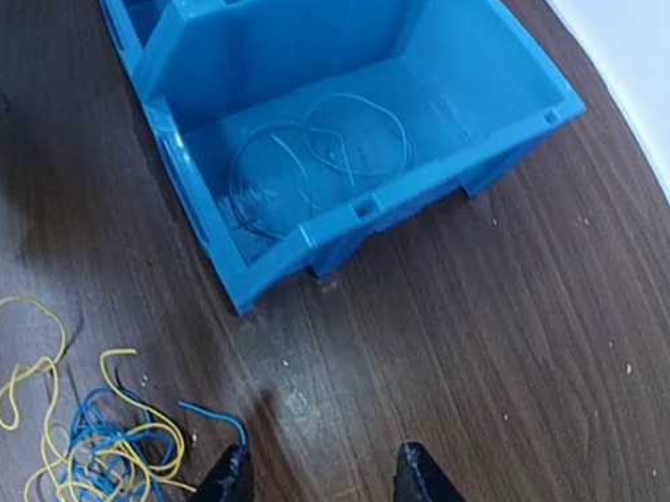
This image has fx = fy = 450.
From the fingertips, how far forward (along the gripper axis) is the blue bin at (325,93)?
=> 29.7 centimeters
Tell me the up/down offset of the blue bin at (325,93) relative to the end effector's line of sight in the wrist image.
=> 4.4 centimeters up
